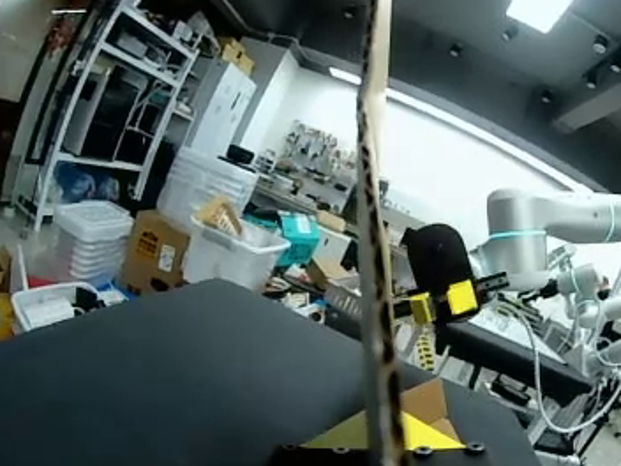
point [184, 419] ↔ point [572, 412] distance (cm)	203
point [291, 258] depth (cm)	175
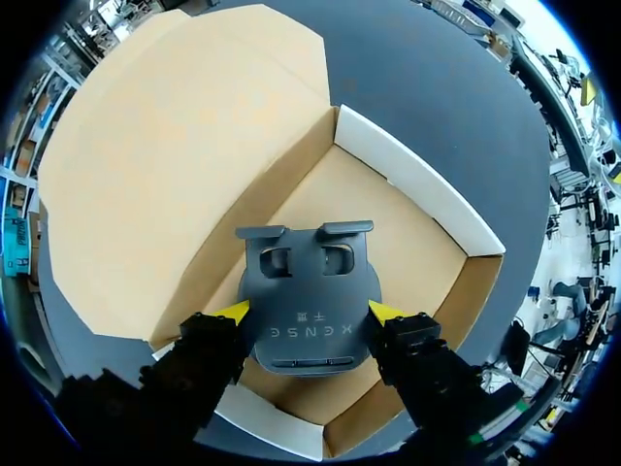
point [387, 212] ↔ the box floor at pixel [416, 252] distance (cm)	3
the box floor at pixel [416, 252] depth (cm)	13
